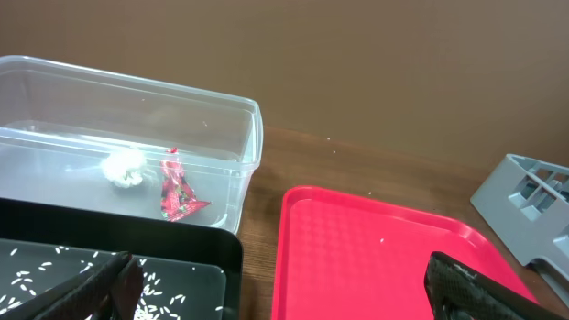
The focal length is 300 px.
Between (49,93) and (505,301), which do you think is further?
(49,93)

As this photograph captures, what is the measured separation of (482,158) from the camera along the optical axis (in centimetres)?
67.2

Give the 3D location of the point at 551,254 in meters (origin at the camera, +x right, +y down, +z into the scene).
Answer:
(0.335, 0.119, 0.371)

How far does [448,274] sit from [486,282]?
0.012 m

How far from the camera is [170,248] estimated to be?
279 mm

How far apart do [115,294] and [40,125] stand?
447 millimetres

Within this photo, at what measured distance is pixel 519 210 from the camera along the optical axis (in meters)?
0.430

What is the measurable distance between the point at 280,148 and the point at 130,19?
0.347 meters

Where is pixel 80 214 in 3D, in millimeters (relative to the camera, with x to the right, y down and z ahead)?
(-180, 48, 258)

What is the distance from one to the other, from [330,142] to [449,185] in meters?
0.241

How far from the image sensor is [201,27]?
1.728ft

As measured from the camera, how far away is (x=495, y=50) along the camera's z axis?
0.552 m

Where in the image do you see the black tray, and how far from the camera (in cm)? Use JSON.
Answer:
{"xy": [202, 248], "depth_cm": 28.1}

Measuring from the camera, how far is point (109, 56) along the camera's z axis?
0.549m

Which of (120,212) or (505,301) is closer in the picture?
(505,301)

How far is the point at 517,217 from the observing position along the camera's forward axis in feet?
1.409

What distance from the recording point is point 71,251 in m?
0.263

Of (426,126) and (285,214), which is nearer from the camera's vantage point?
(285,214)
